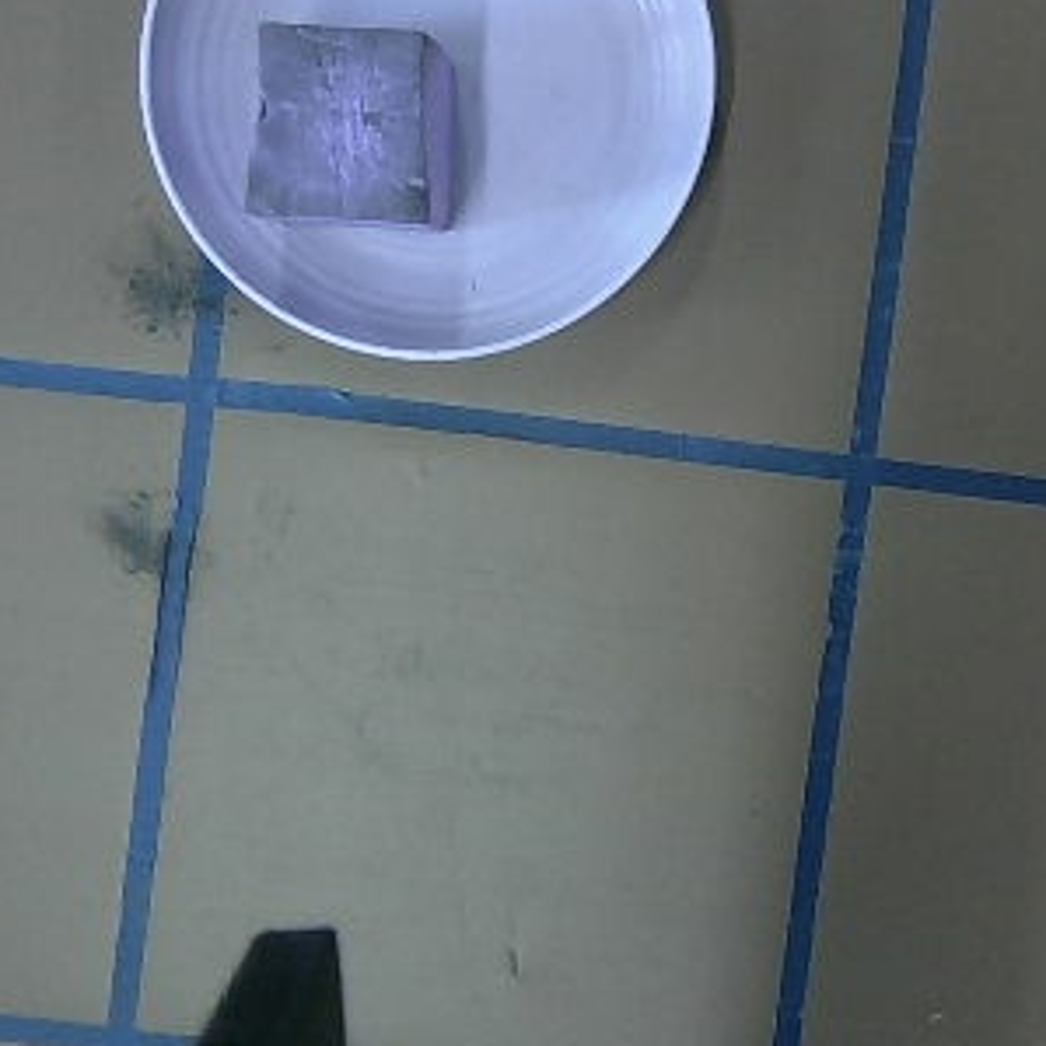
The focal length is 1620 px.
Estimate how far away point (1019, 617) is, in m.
0.59
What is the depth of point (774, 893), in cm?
59.2
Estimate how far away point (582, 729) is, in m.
0.59
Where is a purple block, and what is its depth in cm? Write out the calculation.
Pixel: (358, 103)
Endpoints: (348, 219), (360, 30)
Span in the image = √((360 - 348)² + (219 - 30)²) = 189 px
Physical span ≈ 6.1 cm
Distance from the camera = focal length × physical span / span in the image = 1620 × 6.1 / 189 = 52.3 cm
